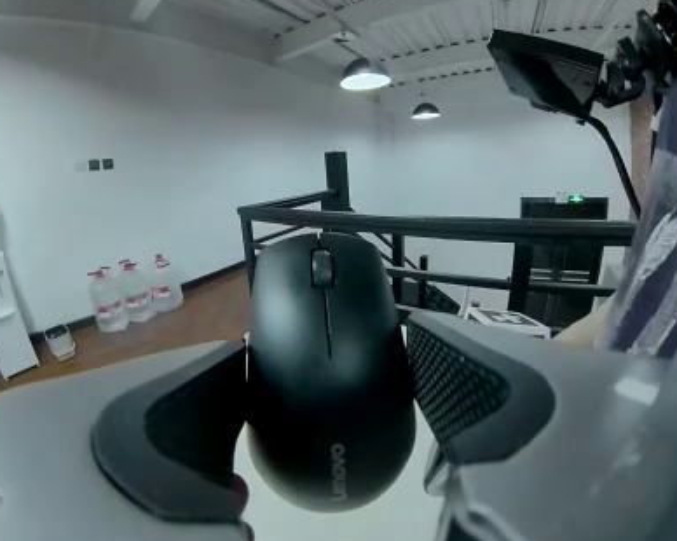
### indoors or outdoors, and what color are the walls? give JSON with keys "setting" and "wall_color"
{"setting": "indoors", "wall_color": "white"}

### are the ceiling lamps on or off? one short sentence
The hanging ceiling lamps are on.

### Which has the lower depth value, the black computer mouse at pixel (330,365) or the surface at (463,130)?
Weighing the black computer mouse at pixel (330,365) against the surface at (463,130) for camera distance, the nearer is the black computer mouse at pixel (330,365).

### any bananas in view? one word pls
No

